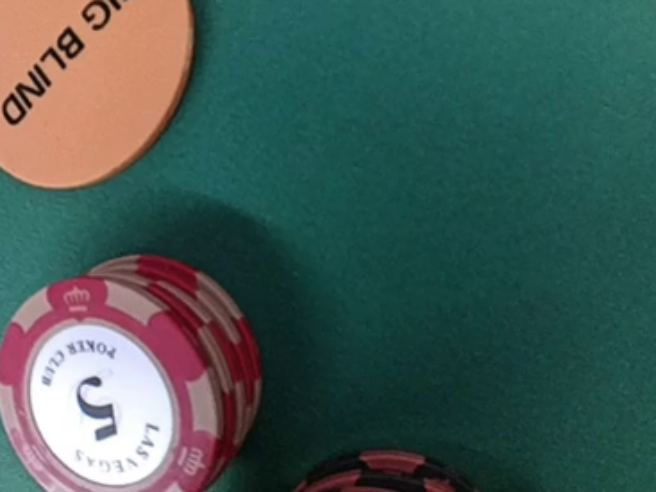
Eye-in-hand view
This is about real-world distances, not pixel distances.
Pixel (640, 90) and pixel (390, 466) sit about 2.9 in from each other.
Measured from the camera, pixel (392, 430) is 3.9 in away.
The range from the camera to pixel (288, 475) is 4.0 in.
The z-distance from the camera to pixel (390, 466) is 3.8 in.
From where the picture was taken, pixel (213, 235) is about 4.0 in away.
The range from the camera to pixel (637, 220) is 3.6 in.
